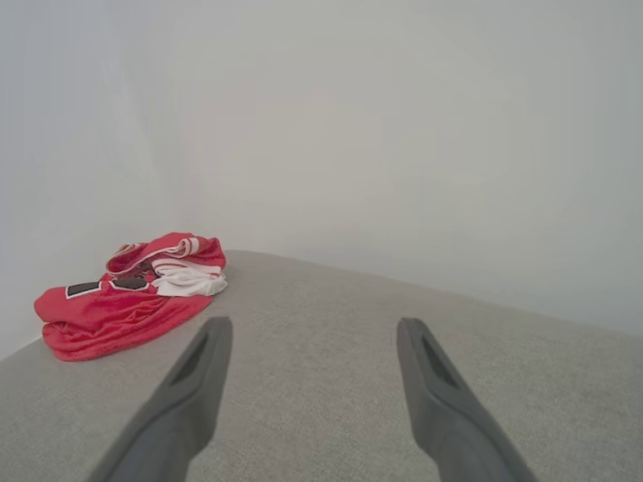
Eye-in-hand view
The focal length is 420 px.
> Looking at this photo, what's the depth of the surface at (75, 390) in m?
0.373 meters
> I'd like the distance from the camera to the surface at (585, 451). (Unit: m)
0.249 meters
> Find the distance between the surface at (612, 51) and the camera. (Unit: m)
0.402 meters
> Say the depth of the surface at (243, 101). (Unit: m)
0.709 meters
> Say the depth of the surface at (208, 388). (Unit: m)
0.085 meters
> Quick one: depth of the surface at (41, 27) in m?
0.785 meters
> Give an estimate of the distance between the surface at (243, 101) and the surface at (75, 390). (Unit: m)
0.510 meters
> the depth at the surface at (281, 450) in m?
0.276 meters
